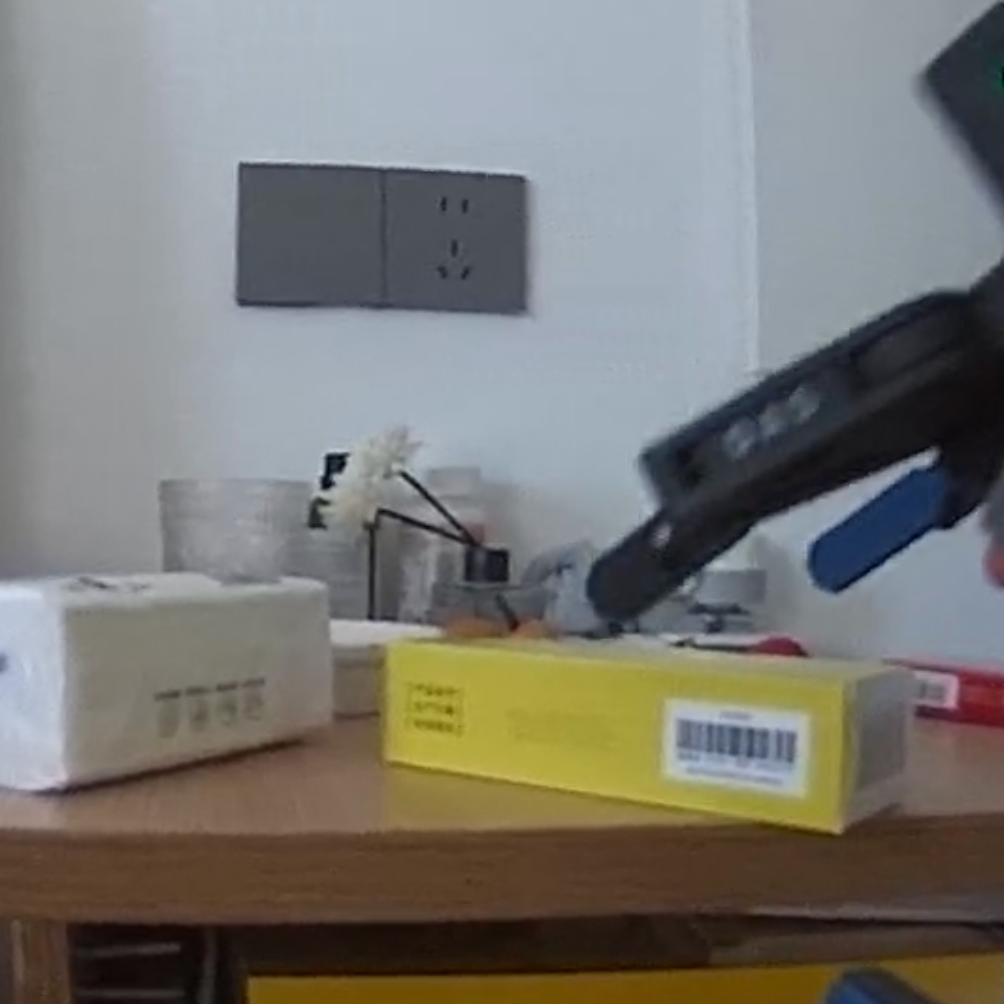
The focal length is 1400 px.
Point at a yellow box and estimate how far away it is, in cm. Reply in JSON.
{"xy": [643, 720], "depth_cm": 38.8}
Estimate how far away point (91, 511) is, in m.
0.78
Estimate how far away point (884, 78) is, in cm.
79.2
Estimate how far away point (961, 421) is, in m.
0.28
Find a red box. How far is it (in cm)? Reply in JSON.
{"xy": [967, 686], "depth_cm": 54.1}
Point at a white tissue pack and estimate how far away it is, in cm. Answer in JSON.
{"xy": [89, 679], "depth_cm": 38.9}
